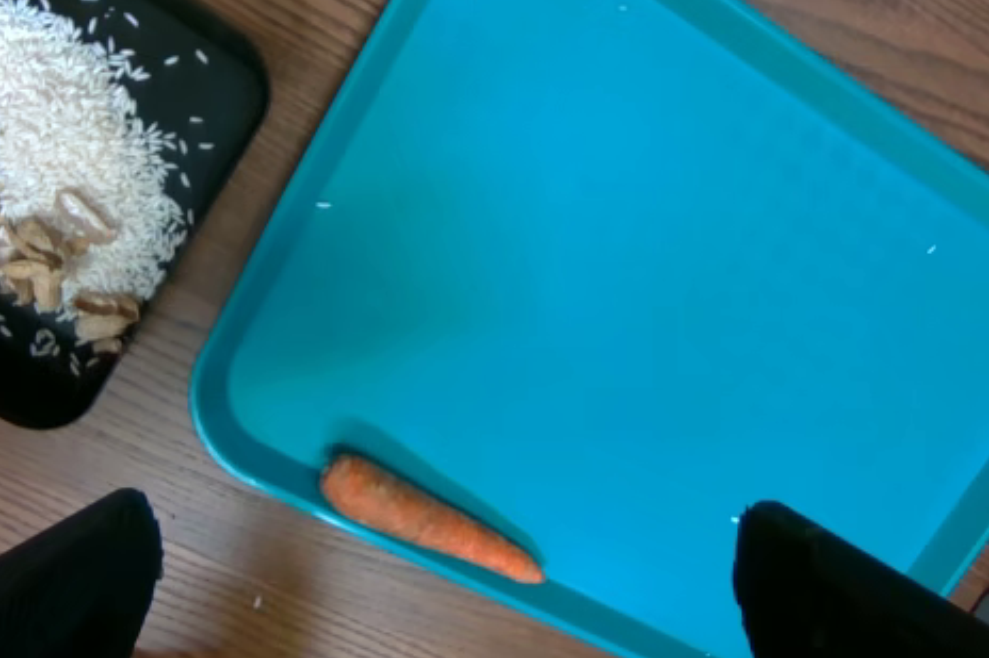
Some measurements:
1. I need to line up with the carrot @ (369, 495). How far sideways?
36mm left.
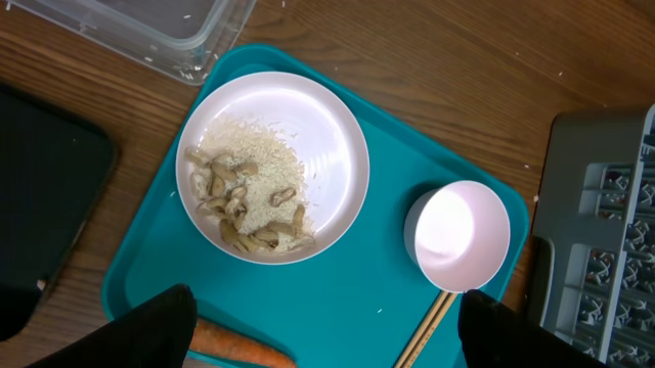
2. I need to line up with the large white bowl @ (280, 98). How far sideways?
47mm left.
